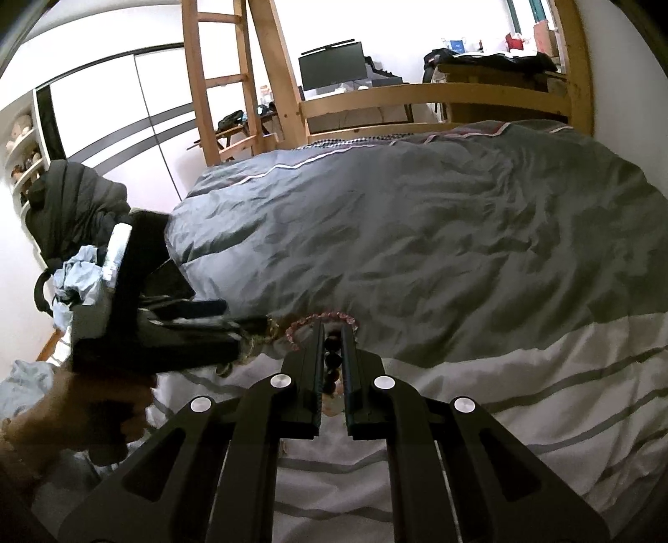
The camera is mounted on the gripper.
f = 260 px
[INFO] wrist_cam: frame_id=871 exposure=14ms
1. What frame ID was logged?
The logged frame ID was 871.
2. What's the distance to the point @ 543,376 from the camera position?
The depth is 14.2cm.
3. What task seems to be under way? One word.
Grasping
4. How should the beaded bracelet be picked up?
Gently, without tugging the beads.
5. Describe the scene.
A bedroom is seen from just above a bed with grey, striped bedding, where some beaded jewellery sits near a black gripper. A hand holds another black device on the left. Behind are a wooden ladder and frame, a dark monitor, white cabinet doors and a pile of clothes.
